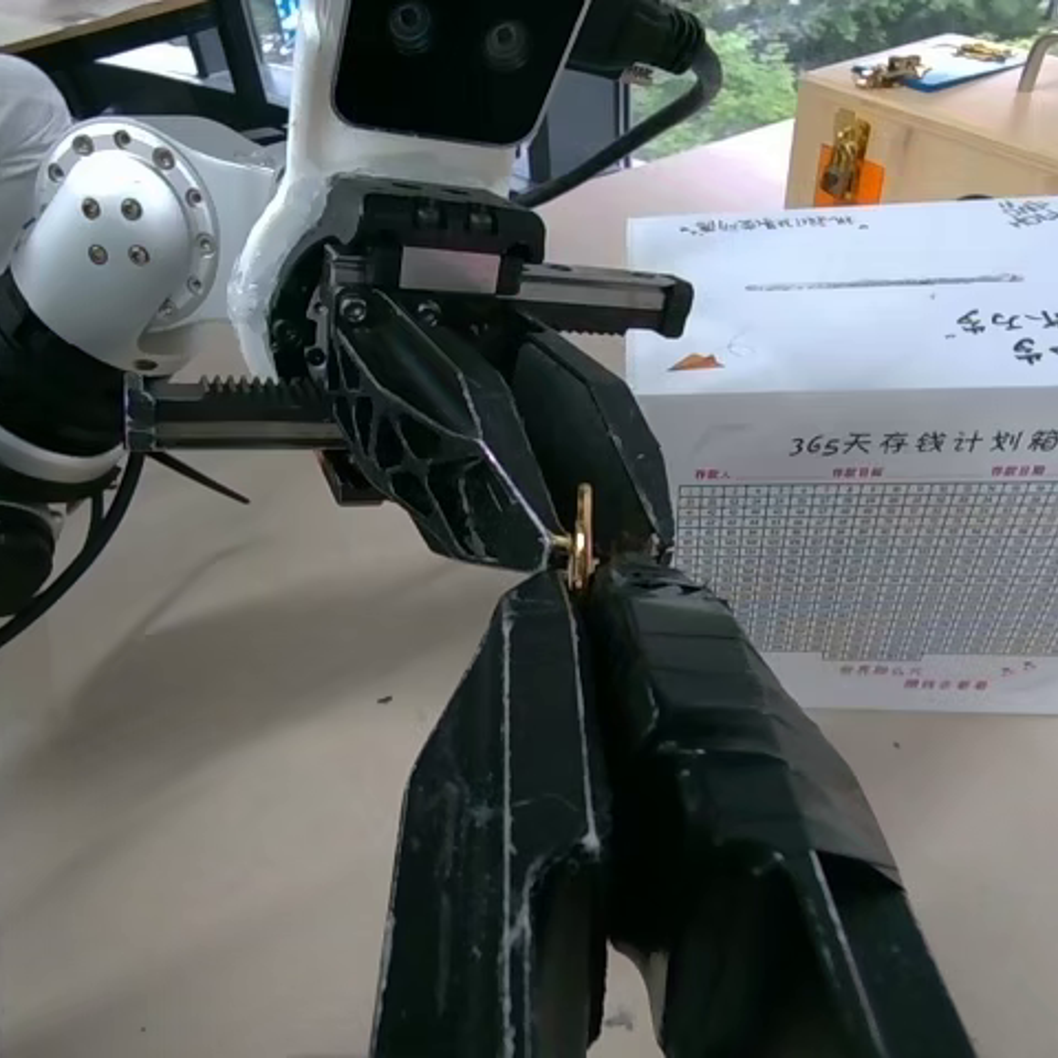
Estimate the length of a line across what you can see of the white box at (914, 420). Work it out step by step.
True size ~ 18.1 cm
Edge pixels: (914, 206), (914, 710)
Apparent size = 710 - 206 = 504 px
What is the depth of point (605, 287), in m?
0.172
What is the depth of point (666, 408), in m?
0.246
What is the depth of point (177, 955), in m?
0.281
